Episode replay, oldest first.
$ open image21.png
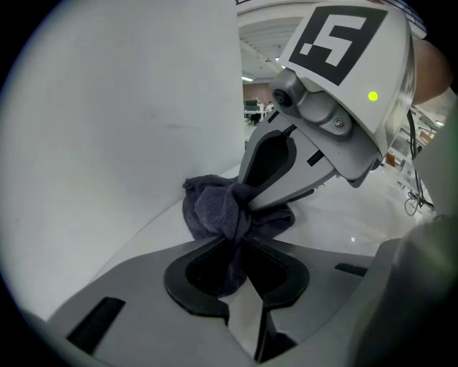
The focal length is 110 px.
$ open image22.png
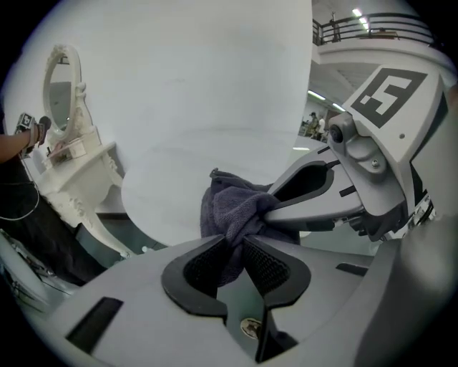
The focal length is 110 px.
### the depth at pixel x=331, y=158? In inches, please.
Approx. 3.5 inches.

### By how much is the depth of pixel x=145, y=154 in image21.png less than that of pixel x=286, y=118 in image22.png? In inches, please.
20.5 inches.

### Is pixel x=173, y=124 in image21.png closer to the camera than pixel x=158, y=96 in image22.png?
Yes.

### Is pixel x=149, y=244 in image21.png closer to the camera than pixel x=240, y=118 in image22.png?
Yes.

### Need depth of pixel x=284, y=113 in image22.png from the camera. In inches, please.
Approx. 23.5 inches.

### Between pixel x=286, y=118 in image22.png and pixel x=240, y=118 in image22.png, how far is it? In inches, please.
Approx. 12.5 inches.

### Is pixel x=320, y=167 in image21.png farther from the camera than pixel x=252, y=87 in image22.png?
No.

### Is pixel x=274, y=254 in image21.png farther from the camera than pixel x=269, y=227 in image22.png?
No.

